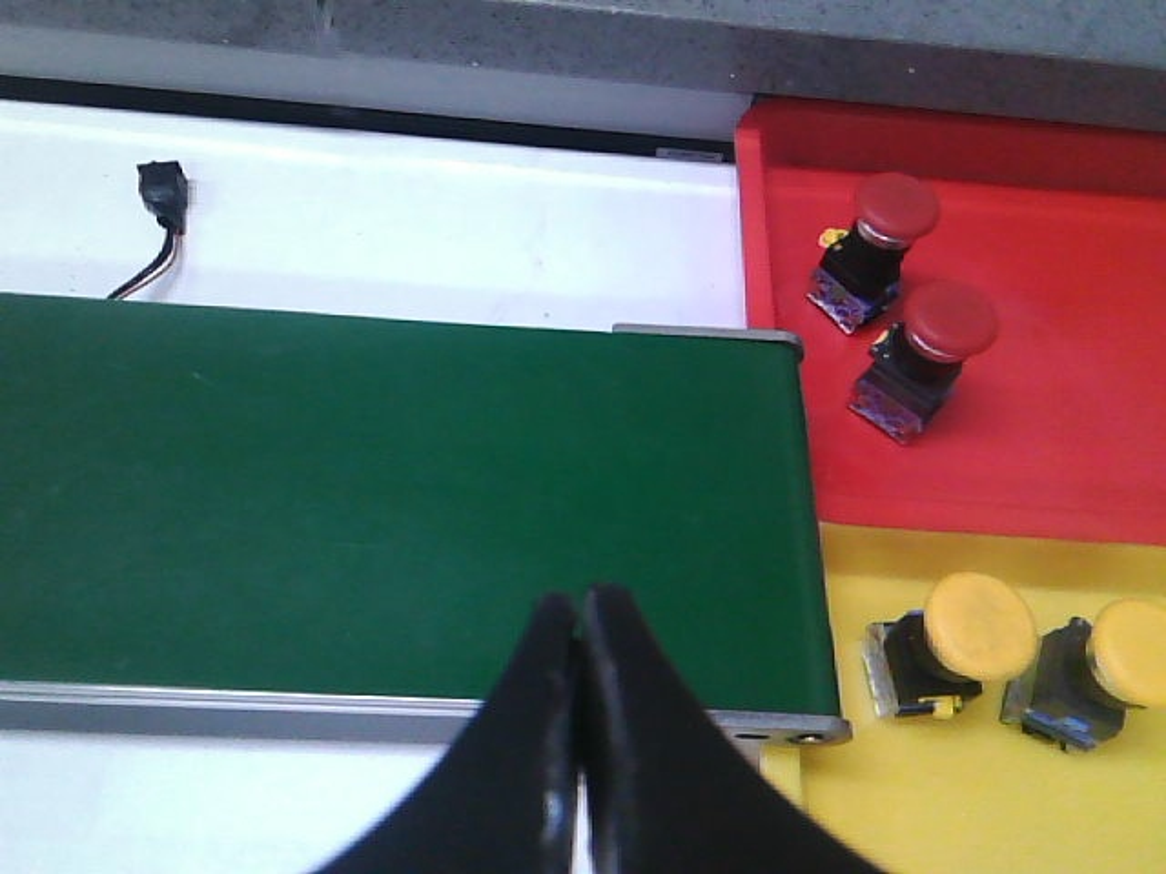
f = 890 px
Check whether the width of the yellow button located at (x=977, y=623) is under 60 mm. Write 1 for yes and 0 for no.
1
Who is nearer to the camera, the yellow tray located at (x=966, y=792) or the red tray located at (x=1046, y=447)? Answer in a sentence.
The yellow tray is in front.
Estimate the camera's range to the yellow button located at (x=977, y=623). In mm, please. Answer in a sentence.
I'd say 302 mm.
